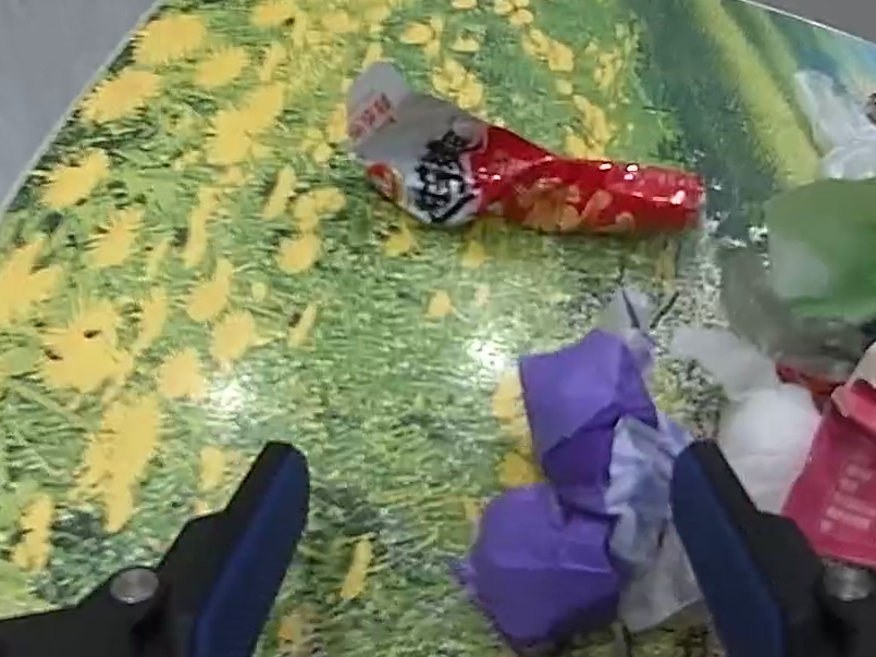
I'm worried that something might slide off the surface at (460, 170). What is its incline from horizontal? 28°
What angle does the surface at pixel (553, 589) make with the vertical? 39°
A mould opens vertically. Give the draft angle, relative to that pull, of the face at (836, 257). 26°
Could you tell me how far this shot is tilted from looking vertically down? 37°
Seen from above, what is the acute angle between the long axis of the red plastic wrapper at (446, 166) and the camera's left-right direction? 7°
